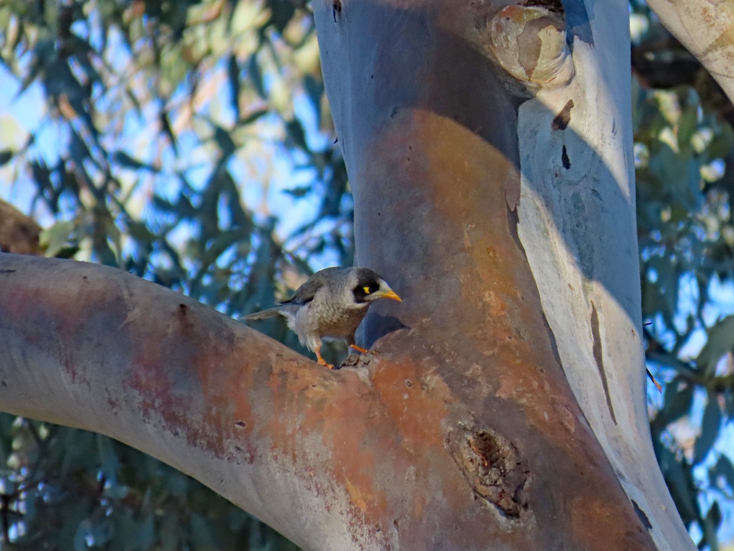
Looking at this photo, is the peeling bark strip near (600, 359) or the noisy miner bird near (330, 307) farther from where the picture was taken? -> the noisy miner bird
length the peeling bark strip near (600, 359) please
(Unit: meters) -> 0.128m
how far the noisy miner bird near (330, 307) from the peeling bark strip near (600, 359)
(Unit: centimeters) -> 44.9cm
